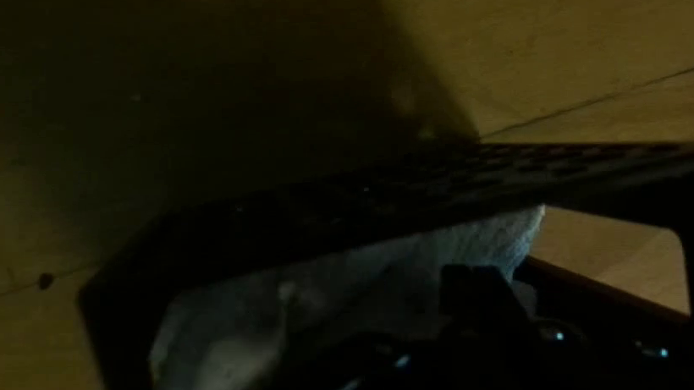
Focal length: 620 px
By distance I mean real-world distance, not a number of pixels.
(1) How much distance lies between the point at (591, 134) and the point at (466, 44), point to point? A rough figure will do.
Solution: ~68 millimetres.
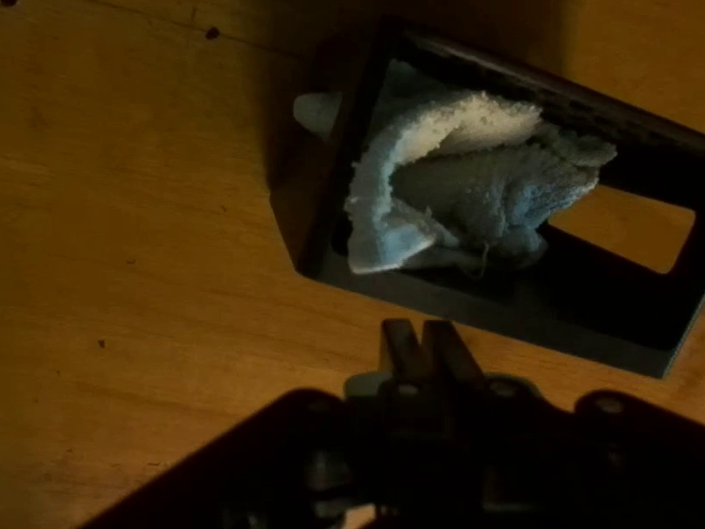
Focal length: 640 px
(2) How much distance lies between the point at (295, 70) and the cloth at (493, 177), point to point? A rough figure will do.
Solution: ~118 millimetres.
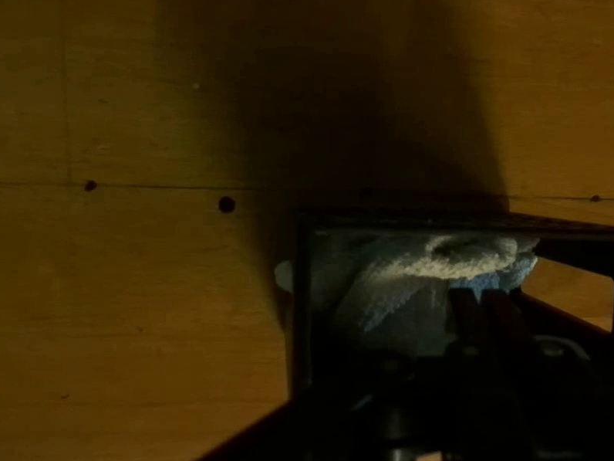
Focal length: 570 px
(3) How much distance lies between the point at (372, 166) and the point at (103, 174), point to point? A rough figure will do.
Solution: ~145 millimetres.
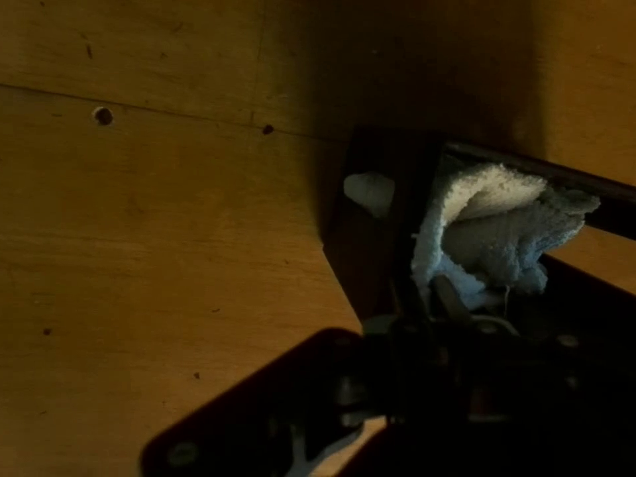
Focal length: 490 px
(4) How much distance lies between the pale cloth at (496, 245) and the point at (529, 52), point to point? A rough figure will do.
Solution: ~143 millimetres.
